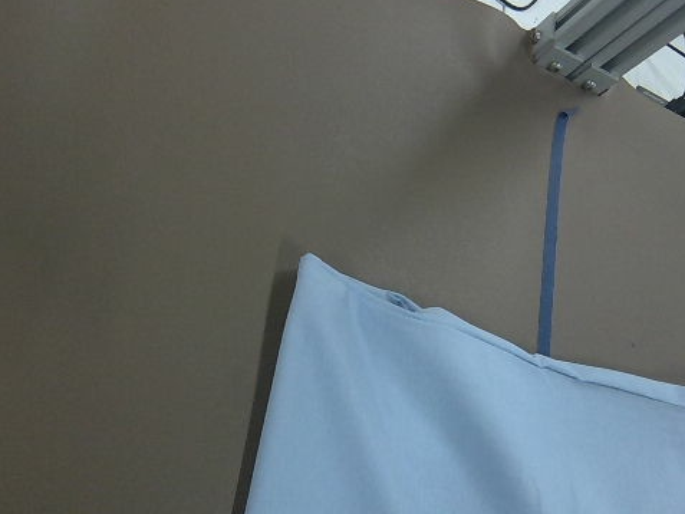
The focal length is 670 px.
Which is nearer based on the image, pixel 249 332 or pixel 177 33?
pixel 249 332

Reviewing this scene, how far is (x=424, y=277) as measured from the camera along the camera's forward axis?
1.291ft

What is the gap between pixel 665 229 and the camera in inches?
19.53

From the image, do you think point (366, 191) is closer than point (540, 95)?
Yes

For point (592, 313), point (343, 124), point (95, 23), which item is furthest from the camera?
point (592, 313)

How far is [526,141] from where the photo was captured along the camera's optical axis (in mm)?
464

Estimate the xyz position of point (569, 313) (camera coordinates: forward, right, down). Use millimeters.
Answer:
(431, 147, 37)

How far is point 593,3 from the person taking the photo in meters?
0.439

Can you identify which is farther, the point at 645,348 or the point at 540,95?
the point at 540,95

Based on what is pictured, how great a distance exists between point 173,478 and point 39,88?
0.202 m

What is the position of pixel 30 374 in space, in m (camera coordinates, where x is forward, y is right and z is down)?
(0.292, -0.136, 0.051)

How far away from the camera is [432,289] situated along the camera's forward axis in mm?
394

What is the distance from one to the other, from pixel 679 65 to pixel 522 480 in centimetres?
57.4

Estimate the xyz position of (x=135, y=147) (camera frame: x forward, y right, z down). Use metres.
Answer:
(0.346, -0.107, -0.057)

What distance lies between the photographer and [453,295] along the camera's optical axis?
39.8 centimetres

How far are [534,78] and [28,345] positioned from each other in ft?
1.242

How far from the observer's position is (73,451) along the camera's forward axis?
0.289m

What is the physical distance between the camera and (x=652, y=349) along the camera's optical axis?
45.1 centimetres

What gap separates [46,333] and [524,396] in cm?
26.3

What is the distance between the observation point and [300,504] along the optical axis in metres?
0.320

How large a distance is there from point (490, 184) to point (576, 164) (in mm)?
83

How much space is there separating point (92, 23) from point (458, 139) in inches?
9.05

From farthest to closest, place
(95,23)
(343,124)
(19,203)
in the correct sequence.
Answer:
1. (343,124)
2. (95,23)
3. (19,203)
